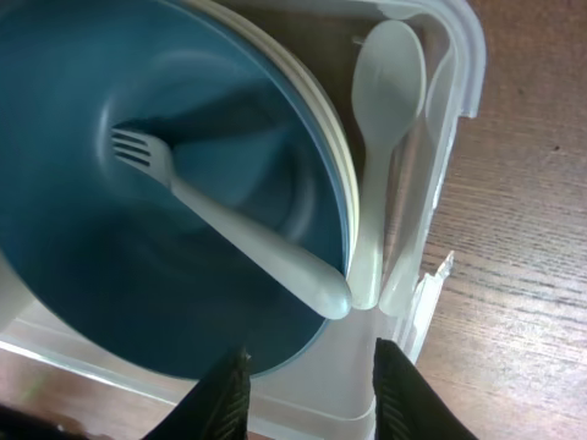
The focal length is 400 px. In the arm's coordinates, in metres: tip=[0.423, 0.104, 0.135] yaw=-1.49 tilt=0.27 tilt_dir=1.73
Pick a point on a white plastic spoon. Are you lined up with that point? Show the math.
White plastic spoon: pixel (387, 93)
Where the gripper would land: (370, 177)
Error right in the picture ≈ 0.006 m
Error up in the picture ≈ 0.045 m
Picture right, in the arm's axes = (cos(yaw), sin(yaw)) = (cos(-1.49), sin(-1.49)) = (0.081, -0.997)
Picture up, in the arm's axes = (-sin(yaw), cos(yaw)) = (0.997, 0.081)
Move = error right × picture right + error up × picture up = 0.006 × (0.081, -0.997) + 0.045 × (0.997, 0.081) = (0.045, -0.002) m
Goal = tip + move = (0.423, 0.104) + (0.045, -0.002) = (0.468, 0.102) m
Length of the move = √(0.045² + (-0.002)²) = 0.045 m
Lined up (within 0.02 m)? 0.045 ≥ 0.02, so no
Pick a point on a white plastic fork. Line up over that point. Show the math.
White plastic fork: pixel (300, 270)
Where the gripper would land: (370, 177)
Error right in the picture ≈ -0.014 m
Error up in the picture ≈ -0.007 m
Picture right, in the arm's axes = (cos(yaw), sin(yaw)) = (cos(-1.49), sin(-1.49)) = (0.081, -0.997)
Picture up, in the arm's axes = (-sin(yaw), cos(yaw)) = (0.997, 0.081)
Move = error right × picture right + error up × picture up = -0.014 × (0.081, -0.997) + (-0.007) × (0.997, 0.081) = (-0.008, 0.013) m
Goal = tip + move = (0.423, 0.104) + (-0.008, 0.013) = (0.415, 0.117) m
Length of the move = √((-0.008)² + 0.013²) = 0.015 m
Lined up already (within 0.02 m)? 0.015 < 0.02, so yes
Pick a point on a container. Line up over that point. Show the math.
Container: pixel (311, 401)
Where the gripper would land: (370, 177)
Error right in the picture ≈ -0.014 m
Error up in the picture ≈ -0.098 m
Picture right, in the arm's axes = (cos(yaw), sin(yaw)) = (cos(-1.49), sin(-1.49)) = (0.081, -0.997)
Picture up, in the arm's axes = (-sin(yaw), cos(yaw)) = (0.997, 0.081)
Move = error right × picture right + error up × picture up = -0.014 × (0.081, -0.997) + (-0.098) × (0.997, 0.081) = (-0.099, 0.006) m
Goal = tip + move = (0.423, 0.104) + (-0.099, 0.006) = (0.324, 0.110) m
Length of the move = √((-0.099)² + 0.006²) = 0.099 m
Lined up already (within 0.02 m)? 0.099 ≥ 0.02, so no
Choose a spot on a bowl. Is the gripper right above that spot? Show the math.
Bowl: pixel (80, 67)
Where the gripper would land: (370, 177)
Error right in the picture ≈ -0.124 m
Error up in the picture ≈ 0.057 m
Picture right, in the arm's axes = (cos(yaw), sin(yaw)) = (cos(-1.49), sin(-1.49)) = (0.081, -0.997)
Picture up, in the arm's axes = (-sin(yaw), cos(yaw)) = (0.997, 0.081)
Move = error right × picture right + error up × picture up = -0.124 × (0.081, -0.997) + 0.057 × (0.997, 0.081) = (0.047, 0.128) m
Goal = tip + move = (0.423, 0.104) + (0.047, 0.128) = (0.470, 0.232) m
Length of the move = √(0.047² + 0.128²) = 0.136 m
Lined up (within 0.02 m)? 0.136 ≥ 0.02, so no
